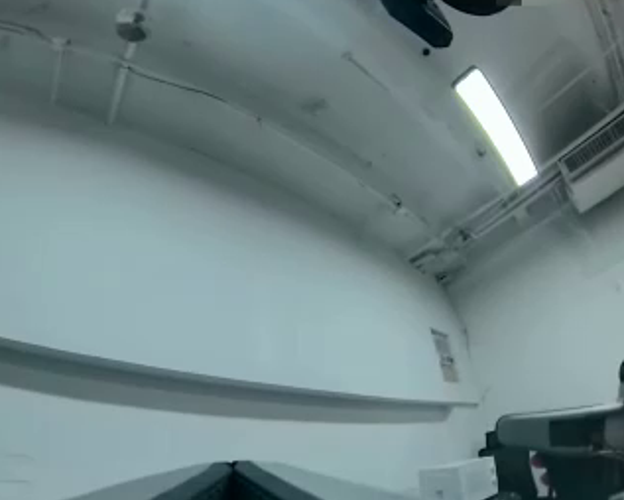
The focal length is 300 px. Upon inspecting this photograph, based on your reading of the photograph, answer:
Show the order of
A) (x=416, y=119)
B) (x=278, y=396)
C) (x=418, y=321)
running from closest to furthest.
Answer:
(x=278, y=396), (x=416, y=119), (x=418, y=321)

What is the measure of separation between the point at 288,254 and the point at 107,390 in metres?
1.382

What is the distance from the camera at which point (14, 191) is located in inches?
37.46

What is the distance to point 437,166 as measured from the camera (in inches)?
109.29

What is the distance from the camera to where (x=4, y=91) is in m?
1.206

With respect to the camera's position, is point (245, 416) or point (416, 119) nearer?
point (245, 416)

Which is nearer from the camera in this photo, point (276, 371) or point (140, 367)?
point (140, 367)

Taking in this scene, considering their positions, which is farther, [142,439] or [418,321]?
[418,321]

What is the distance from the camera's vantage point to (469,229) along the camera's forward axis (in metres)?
3.295

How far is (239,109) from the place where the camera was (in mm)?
1812

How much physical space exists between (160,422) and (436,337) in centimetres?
266.9

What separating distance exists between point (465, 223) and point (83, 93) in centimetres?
355.3

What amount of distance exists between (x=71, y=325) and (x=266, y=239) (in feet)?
4.287

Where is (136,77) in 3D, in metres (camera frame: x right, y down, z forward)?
(-0.991, -1.129, 1.551)

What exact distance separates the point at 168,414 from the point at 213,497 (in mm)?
1288

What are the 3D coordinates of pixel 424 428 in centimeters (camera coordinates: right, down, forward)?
(102.3, 142.5, 226.4)

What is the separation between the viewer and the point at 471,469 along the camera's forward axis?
142.6cm

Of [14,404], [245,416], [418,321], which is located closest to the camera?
[14,404]

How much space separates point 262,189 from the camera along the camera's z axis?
7.469ft

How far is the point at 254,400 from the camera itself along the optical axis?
138.2 centimetres

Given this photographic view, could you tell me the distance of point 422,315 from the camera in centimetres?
293.5

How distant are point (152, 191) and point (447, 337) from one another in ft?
10.171

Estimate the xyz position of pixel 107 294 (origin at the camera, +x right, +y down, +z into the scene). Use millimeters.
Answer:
(-836, 161, 1019)
